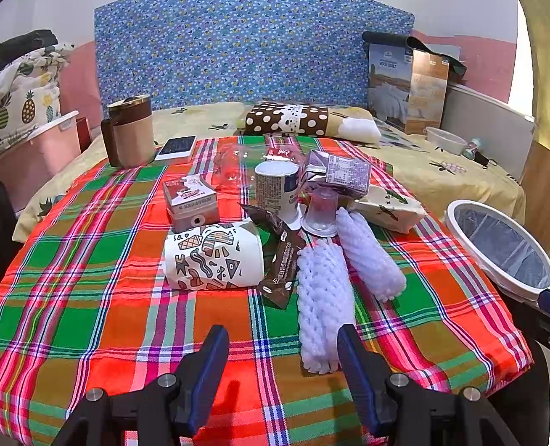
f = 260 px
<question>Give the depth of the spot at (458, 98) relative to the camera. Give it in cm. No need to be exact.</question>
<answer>107</answer>
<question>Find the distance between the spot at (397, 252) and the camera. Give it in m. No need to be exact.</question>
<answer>0.25</answer>
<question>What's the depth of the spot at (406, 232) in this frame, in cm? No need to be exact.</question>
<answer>28</answer>
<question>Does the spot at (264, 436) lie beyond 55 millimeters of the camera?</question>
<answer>yes</answer>
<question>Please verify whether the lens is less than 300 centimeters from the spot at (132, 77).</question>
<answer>yes</answer>
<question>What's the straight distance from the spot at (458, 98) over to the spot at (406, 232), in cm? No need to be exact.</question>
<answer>140</answer>
